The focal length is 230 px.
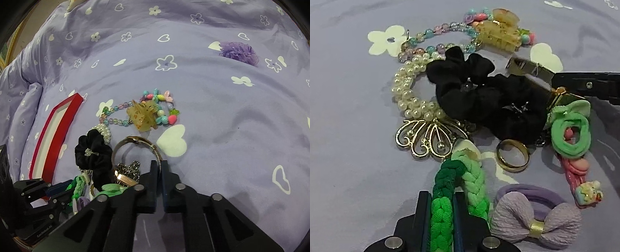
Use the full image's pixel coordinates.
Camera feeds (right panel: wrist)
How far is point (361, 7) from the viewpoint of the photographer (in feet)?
0.683

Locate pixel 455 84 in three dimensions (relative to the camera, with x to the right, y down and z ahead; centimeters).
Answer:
(-0.5, -2.4, 13.2)

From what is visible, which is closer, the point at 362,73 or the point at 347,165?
the point at 347,165

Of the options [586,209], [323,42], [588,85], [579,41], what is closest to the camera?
[586,209]

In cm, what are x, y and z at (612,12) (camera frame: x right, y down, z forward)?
(37.5, -28.7, 42.9)

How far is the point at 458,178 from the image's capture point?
0.119 m

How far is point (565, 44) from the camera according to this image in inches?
8.90

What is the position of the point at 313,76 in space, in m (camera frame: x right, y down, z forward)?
(-0.128, -0.045, 0.160)

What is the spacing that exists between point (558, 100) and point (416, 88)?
0.101 metres

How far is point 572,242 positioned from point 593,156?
0.071 metres

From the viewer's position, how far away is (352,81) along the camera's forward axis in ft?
0.532

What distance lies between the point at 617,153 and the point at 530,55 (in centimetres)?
11.8

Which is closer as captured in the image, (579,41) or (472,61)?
(472,61)

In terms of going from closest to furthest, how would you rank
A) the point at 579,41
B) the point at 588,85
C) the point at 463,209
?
1. the point at 463,209
2. the point at 588,85
3. the point at 579,41

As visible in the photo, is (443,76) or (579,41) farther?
(579,41)

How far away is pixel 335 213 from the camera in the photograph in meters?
0.108

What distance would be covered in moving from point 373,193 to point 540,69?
16.9 cm

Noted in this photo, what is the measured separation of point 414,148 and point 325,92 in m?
0.090

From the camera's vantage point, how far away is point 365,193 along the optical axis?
0.118 metres

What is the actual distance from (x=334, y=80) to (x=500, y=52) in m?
0.146

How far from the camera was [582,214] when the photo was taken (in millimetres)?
121

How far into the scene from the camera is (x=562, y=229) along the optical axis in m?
0.101

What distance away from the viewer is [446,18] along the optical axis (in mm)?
215
